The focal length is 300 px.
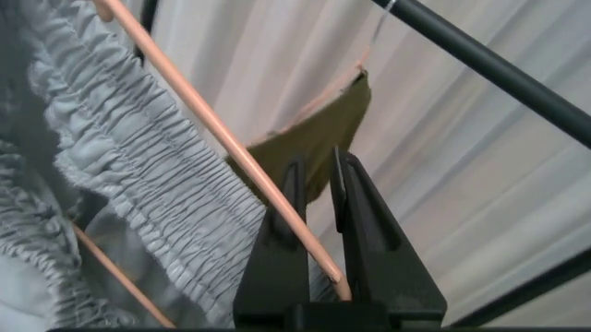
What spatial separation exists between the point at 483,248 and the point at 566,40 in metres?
0.723

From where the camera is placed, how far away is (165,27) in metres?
1.311

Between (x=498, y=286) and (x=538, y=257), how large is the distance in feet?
0.586

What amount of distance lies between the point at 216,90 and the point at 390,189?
34.06 inches

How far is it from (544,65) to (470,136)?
26.7 cm

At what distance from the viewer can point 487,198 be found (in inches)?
40.80

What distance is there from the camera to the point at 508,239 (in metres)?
1.056

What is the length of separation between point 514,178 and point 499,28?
479mm

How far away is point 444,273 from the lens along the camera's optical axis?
1.211 m

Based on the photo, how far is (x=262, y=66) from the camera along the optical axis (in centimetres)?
121.2

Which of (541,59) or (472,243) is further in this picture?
(472,243)

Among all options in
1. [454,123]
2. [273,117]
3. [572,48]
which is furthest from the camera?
[273,117]

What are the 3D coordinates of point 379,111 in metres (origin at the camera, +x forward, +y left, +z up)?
(1.065, -0.309, 0.193)

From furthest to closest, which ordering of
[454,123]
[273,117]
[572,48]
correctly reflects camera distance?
1. [273,117]
2. [454,123]
3. [572,48]

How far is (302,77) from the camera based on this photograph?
3.757 ft

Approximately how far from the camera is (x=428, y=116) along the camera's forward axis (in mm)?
1004

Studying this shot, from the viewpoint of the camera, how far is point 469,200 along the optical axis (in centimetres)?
106.3

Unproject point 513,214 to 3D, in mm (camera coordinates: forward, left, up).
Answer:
(1021, -763, -171)

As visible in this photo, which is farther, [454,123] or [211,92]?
[211,92]

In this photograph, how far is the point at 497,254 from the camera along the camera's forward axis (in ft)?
3.583

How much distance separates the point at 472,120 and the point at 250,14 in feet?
2.906

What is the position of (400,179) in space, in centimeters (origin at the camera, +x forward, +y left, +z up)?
(111.6, -40.0, -5.3)
